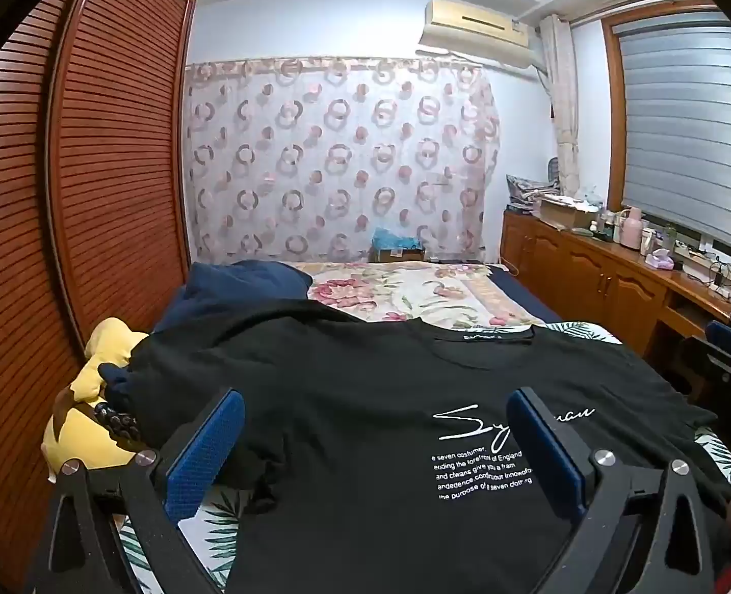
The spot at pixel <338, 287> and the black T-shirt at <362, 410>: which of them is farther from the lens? spot at pixel <338, 287>
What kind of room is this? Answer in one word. Bedroom
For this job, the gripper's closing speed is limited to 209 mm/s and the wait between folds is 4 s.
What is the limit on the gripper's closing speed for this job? 209 mm/s
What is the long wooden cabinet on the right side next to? The wooden cabinet is next to the window with the grey blind.
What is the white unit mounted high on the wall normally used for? It is an air conditioner, used for cooling or heating the air in a room.
